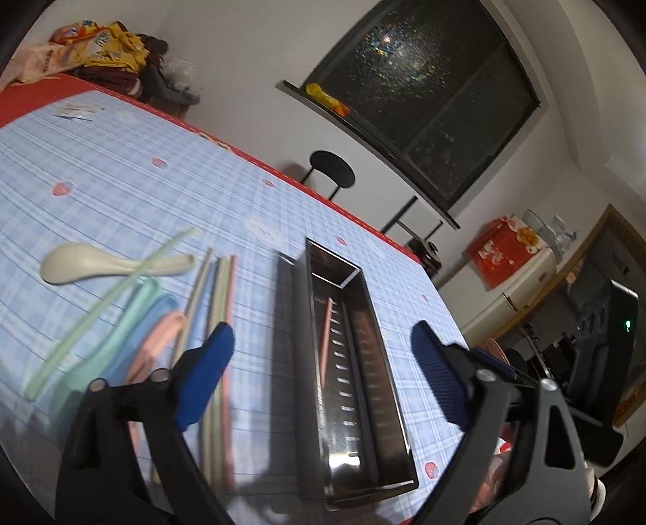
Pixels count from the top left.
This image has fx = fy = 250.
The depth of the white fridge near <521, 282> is 1.3 metres.
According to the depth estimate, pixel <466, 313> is 1.6 metres from the camera.
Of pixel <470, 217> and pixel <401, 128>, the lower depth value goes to pixel <401, 128>.
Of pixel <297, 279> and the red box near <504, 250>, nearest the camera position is pixel <297, 279>.
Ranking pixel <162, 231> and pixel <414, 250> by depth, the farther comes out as pixel <414, 250>.
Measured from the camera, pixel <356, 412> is 0.2 metres away.
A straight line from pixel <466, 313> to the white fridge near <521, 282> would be 0.5 metres long.
